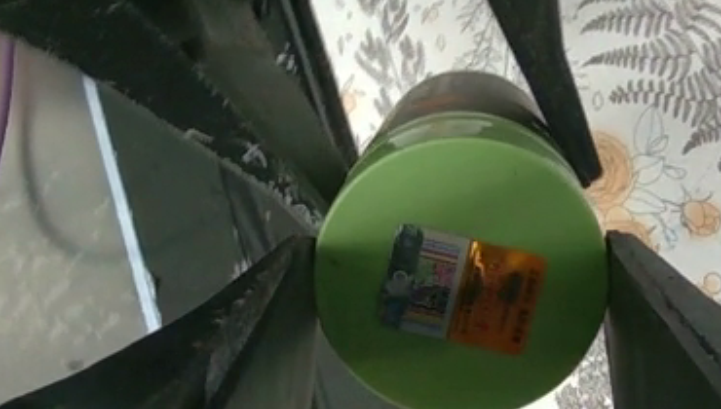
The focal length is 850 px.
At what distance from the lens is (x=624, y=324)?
0.12m

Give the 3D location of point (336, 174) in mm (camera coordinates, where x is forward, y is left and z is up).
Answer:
(198, 5, 7)

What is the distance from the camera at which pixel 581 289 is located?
0.14m

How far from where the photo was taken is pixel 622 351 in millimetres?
124

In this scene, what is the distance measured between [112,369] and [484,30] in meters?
0.38

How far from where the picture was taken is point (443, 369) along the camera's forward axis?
0.476 feet

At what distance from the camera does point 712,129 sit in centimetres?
39.7

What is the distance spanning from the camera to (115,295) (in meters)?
0.50

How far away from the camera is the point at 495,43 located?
0.44 meters

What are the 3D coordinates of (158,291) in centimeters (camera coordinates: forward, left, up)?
(48.9, 11.0, -4.7)

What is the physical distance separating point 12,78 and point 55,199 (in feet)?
0.27

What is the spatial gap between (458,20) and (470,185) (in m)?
0.33

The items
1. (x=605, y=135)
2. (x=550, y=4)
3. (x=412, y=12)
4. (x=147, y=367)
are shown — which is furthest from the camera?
(x=412, y=12)

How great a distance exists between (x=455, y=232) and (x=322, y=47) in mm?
349

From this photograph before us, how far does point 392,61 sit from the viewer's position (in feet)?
1.50

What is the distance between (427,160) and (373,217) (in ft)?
0.04

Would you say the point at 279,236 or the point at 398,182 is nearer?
the point at 398,182

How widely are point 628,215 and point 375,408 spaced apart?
0.16 metres

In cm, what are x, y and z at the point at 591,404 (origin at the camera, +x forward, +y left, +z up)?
(40.9, -11.4, -9.8)

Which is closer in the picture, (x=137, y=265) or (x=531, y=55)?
(x=531, y=55)

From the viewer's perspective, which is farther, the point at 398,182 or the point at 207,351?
the point at 398,182

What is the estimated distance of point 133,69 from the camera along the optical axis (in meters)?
0.16

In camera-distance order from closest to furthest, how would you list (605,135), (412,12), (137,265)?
(605,135) < (412,12) < (137,265)
